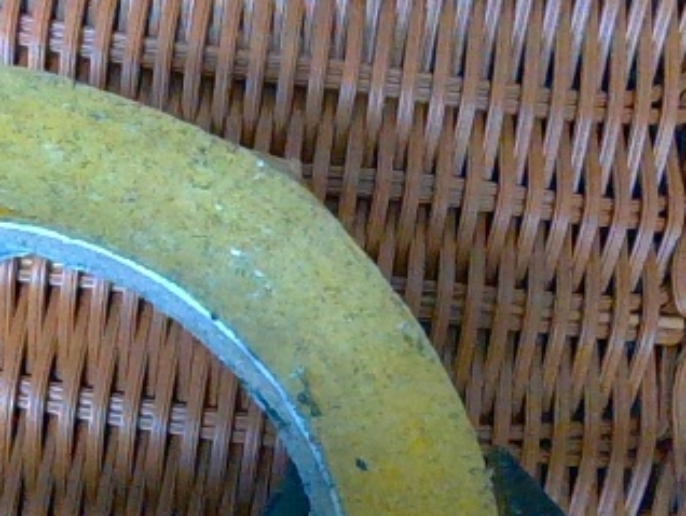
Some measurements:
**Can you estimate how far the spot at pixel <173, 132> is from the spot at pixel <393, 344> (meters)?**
~0.029 meters.

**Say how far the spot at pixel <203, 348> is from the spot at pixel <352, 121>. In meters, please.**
~0.045 meters.

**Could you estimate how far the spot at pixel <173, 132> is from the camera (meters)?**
~0.081 meters.

